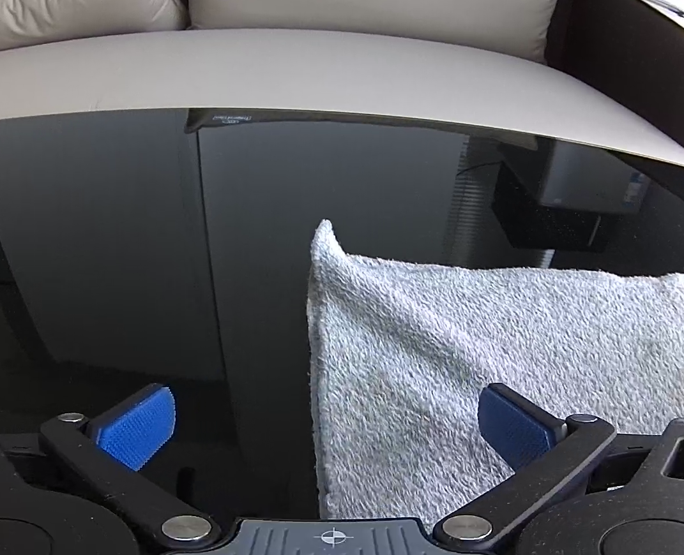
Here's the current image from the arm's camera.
Need depth of point [566, 7] from the camera. Use millimeters. A rough figure will do. Just the number.
Answer: 1055
Is point [260, 464] more in the foreground than point [454, 314]? Write 1 for yes and 0 for no.
Answer: 1
Estimate the distance from the camera to point [119, 46]. Use millimeters. A rough figure will do. Just the number.
Answer: 818
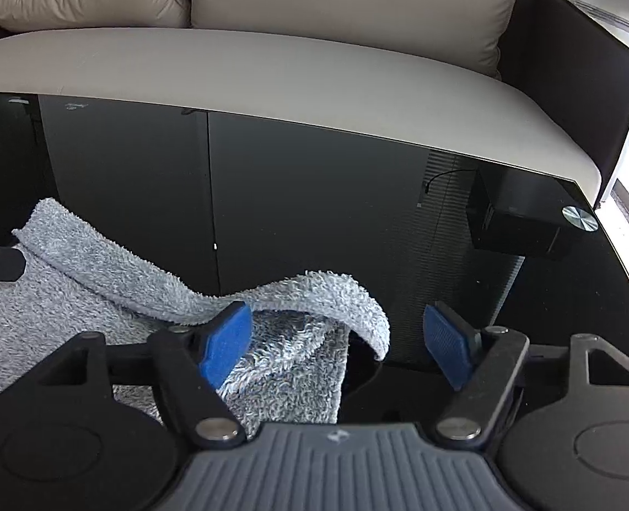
Need depth of point [12, 89] from the camera. Use millimeters. A rough figure will do. Just the number.
Answer: 590
Is point [125, 46] more in the foreground than point [134, 134]? Write 1 for yes and 0 for no.
Answer: 0
Estimate the distance from the camera to point [335, 399]. Use millimeters. A rough figure will do. Just the number.
Answer: 175
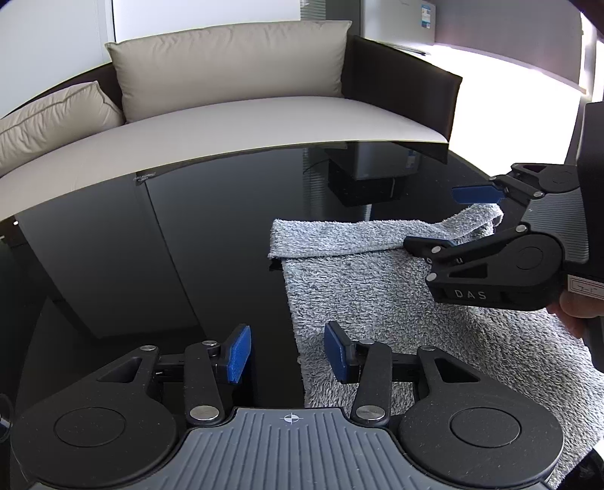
Need depth of point [157, 327] from the camera. Use millimeters. A rough figure will do. Just the number.
Answer: 182
Is point [69, 207] more in the foreground than point [379, 405]? Write 1 for yes and 0 for no.
Answer: 0
Estimate the distance from the camera to point [162, 140]. Use millimeters. A rough figure will do. Just the number.
Answer: 612
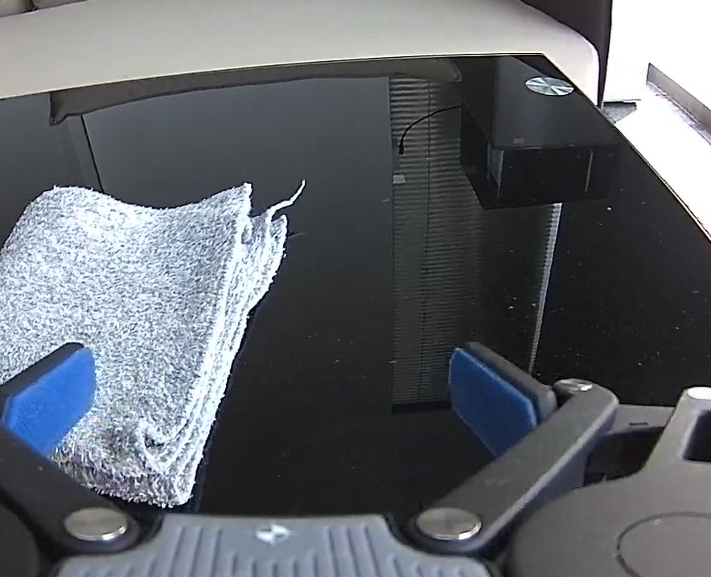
Need depth of point [597, 227] from the camera. Use millimeters. A rough figure will do. Just the number.
Answer: 290
Is point [150, 89] more in the foreground than point [532, 501]? Write 1 for yes and 0 for no.
Answer: 0
Estimate the distance from the camera to point [298, 310]. Use millimeters. A rough figure will do. Just the number.
Answer: 252
